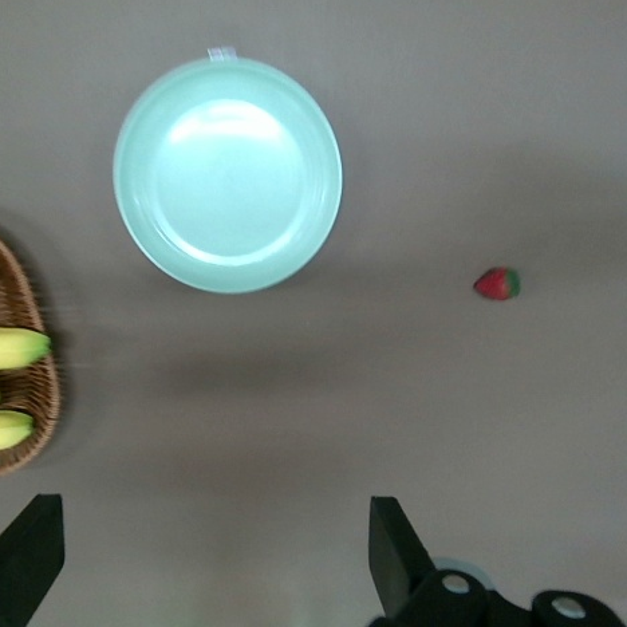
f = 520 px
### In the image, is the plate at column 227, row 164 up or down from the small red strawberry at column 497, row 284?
up

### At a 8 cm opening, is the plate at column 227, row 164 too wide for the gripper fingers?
yes

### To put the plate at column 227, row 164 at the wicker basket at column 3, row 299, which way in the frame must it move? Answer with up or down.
down

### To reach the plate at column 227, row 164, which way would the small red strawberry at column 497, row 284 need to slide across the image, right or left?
left

